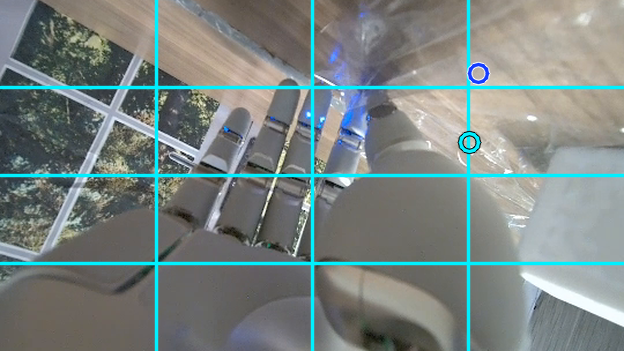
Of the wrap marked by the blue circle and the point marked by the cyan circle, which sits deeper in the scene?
point marked by the cyan circle
